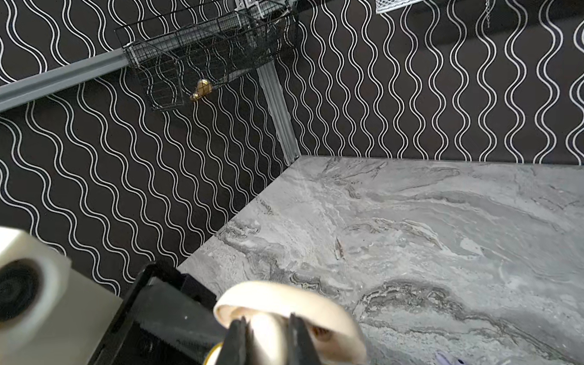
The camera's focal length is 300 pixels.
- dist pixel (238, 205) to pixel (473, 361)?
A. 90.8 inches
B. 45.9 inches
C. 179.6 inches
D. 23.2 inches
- D
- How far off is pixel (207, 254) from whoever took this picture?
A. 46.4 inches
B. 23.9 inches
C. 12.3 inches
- B
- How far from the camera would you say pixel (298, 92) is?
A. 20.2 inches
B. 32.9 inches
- B
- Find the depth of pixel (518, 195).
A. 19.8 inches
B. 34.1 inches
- A
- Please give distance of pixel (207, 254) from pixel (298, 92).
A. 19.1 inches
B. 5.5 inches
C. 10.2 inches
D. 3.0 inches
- A
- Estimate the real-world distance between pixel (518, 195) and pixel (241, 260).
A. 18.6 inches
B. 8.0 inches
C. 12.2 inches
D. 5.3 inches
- A
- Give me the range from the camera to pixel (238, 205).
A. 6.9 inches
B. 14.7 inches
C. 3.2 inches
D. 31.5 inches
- D
